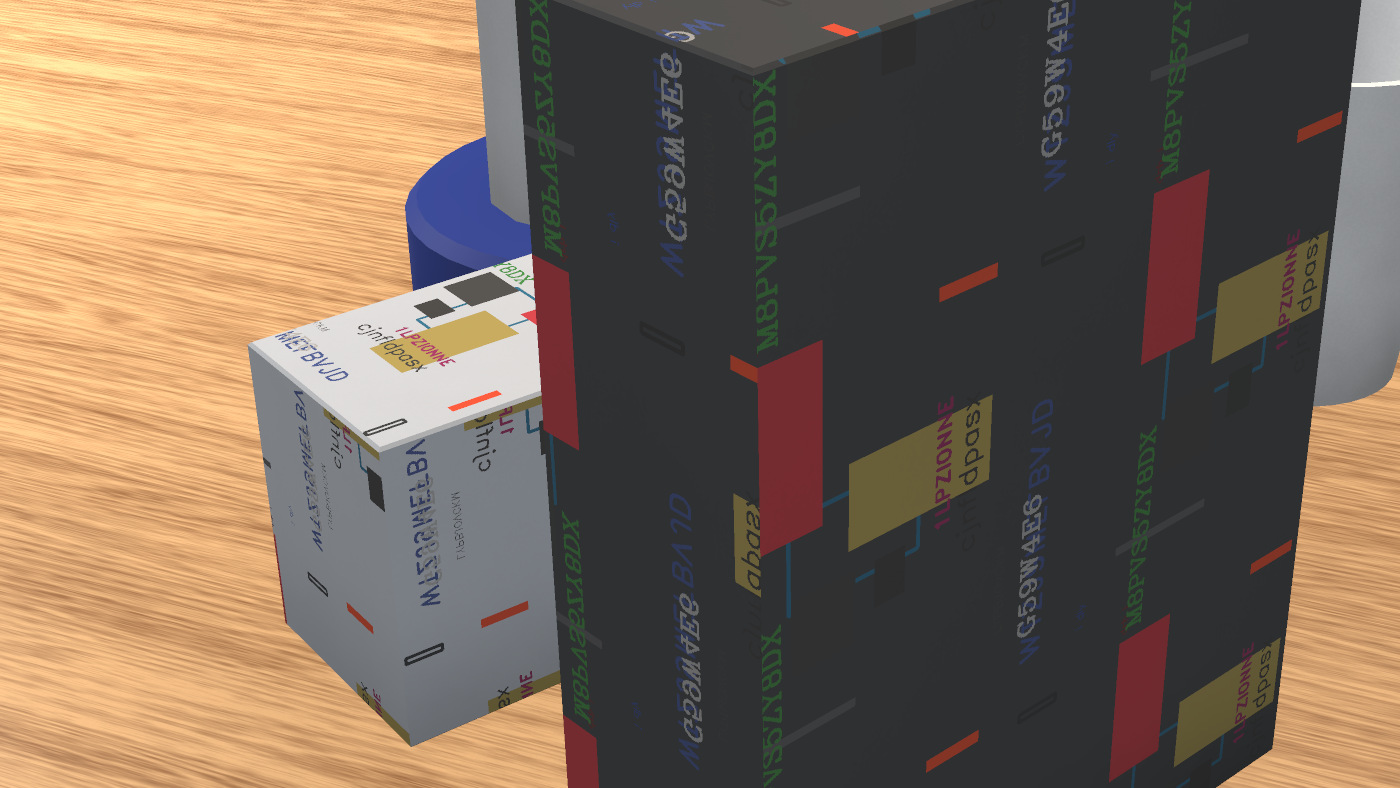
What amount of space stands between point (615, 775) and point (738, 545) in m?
0.079

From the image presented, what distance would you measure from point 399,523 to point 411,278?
0.261m

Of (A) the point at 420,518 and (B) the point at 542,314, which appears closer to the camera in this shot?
(B) the point at 542,314

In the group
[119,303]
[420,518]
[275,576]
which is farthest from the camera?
[119,303]

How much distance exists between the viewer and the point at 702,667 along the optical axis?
400mm

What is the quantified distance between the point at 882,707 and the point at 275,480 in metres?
0.198

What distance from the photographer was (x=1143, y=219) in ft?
1.356

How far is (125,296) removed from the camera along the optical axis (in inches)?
29.44

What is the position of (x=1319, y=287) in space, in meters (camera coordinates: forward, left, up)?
(0.463, -0.126, 0.022)

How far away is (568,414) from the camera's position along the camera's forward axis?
0.405 m

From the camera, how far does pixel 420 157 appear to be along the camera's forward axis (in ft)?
2.773

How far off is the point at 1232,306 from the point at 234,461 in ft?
1.041

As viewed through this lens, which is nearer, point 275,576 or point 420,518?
point 420,518

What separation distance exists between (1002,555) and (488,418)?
136mm

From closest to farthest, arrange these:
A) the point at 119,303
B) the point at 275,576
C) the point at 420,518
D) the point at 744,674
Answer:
the point at 744,674
the point at 420,518
the point at 275,576
the point at 119,303

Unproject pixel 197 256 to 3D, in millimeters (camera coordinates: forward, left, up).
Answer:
(774, 171, 47)

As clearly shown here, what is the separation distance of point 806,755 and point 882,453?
5.8 centimetres

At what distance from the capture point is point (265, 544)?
612mm

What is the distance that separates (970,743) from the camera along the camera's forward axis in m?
0.437

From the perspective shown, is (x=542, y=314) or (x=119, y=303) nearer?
(x=542, y=314)

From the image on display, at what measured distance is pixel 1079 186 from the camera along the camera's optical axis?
0.397 m

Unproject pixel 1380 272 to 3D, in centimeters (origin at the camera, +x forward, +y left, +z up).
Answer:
(63.9, -19.1, 3.4)

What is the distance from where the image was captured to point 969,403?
0.398 meters
